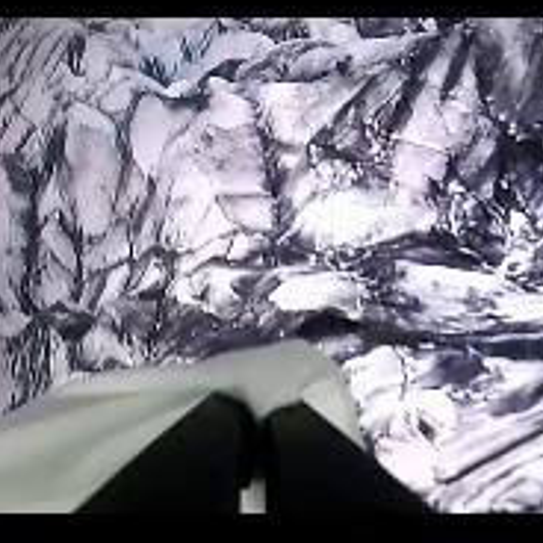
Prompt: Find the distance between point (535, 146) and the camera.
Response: 24.3 cm

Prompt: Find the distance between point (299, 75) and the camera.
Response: 26.8 cm

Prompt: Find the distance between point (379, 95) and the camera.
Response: 25.9 cm

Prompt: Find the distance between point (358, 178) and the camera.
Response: 25.9 cm

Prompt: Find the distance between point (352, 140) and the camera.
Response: 26.1 cm

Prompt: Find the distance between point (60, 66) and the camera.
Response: 30.0 cm

